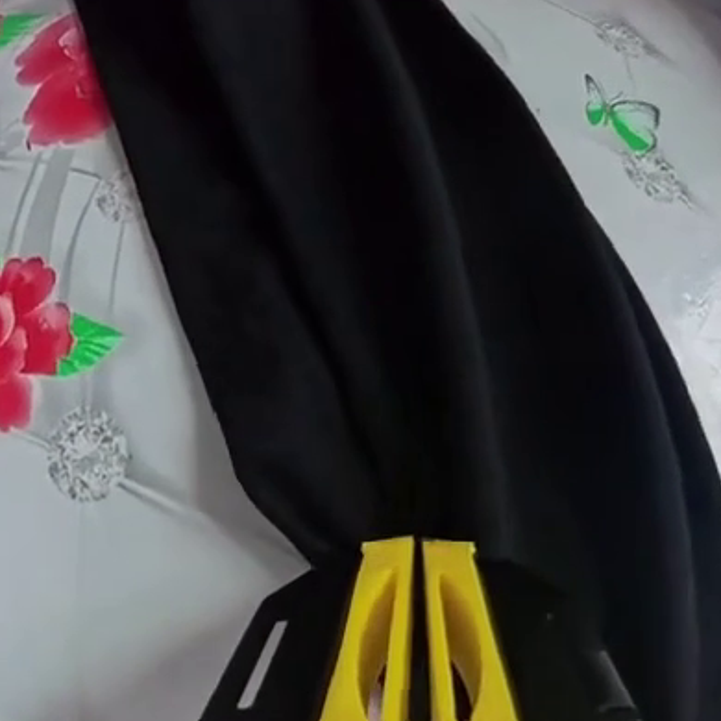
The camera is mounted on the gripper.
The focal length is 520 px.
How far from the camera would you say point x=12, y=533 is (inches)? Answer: 7.6 in
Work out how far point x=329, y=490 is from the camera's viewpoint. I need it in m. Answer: 0.195 m
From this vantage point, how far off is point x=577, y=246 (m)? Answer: 0.223 m
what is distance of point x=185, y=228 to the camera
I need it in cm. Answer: 23.7 cm
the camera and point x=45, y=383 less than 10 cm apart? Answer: no
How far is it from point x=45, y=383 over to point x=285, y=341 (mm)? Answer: 112 mm
